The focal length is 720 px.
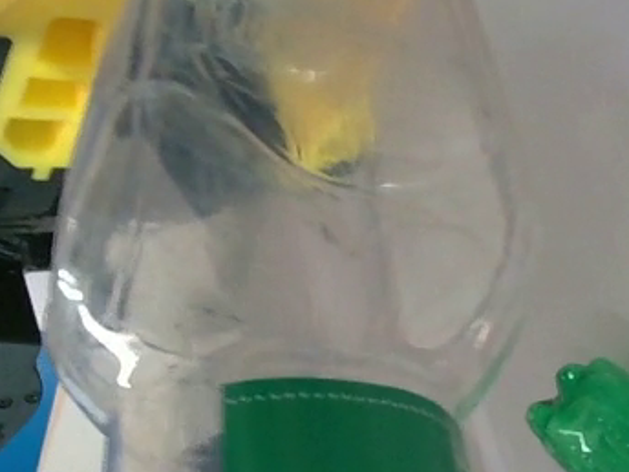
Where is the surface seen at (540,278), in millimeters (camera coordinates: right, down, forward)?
(138, 26, 436)

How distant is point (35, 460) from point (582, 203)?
568mm

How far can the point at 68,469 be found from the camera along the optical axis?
2.364 feet

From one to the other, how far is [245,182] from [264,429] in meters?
0.026

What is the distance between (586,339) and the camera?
404 mm

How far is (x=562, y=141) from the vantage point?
44.2cm

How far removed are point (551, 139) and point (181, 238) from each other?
1.348 feet

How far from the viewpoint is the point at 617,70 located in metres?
0.422

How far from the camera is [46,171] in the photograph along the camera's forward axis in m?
0.147

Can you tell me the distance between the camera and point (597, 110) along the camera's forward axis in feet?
1.402

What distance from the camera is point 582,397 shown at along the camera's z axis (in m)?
0.347

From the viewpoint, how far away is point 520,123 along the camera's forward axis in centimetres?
47.0

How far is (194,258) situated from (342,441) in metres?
0.024

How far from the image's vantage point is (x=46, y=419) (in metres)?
0.703

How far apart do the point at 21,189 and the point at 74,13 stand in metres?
0.045

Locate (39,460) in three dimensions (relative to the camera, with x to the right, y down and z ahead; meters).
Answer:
(-0.275, 0.223, 0.702)

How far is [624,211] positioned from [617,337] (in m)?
0.071

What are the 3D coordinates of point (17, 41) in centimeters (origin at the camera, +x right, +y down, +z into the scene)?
(-4.7, -3.1, 11.8)
